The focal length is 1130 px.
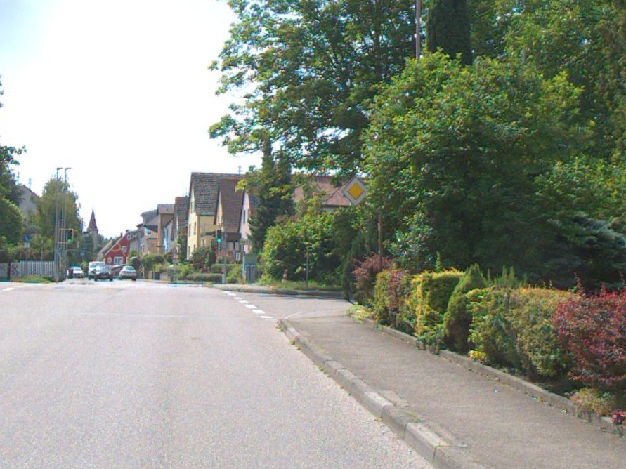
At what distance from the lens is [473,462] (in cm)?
752

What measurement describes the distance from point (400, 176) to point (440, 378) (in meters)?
7.19

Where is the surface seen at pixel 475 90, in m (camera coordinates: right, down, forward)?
(2.50, -2.12, 17.90)

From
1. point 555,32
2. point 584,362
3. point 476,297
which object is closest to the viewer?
point 584,362

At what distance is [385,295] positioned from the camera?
1918cm

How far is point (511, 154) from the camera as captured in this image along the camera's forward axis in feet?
59.3

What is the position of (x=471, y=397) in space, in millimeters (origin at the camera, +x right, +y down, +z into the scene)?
(1441, 1423, 10559)

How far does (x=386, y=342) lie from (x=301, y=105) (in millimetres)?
25578

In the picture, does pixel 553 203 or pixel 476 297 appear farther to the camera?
pixel 553 203

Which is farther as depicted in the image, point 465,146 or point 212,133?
point 212,133

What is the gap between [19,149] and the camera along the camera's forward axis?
64651mm

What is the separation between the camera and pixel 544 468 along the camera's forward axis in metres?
7.32

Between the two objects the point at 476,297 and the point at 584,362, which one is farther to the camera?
the point at 476,297

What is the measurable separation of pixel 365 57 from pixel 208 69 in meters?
5.94

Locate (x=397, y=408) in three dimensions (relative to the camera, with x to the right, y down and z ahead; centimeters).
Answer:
(72, 143, 992)

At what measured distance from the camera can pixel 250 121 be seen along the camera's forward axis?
143 feet

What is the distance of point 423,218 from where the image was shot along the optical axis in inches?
674

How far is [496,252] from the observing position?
57.0 feet

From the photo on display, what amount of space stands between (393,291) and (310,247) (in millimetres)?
32553

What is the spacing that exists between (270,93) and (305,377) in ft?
106

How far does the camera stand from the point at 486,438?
27.7 ft

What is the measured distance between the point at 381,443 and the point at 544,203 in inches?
379

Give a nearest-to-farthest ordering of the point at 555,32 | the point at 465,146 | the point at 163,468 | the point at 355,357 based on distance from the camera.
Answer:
the point at 163,468 → the point at 355,357 → the point at 465,146 → the point at 555,32
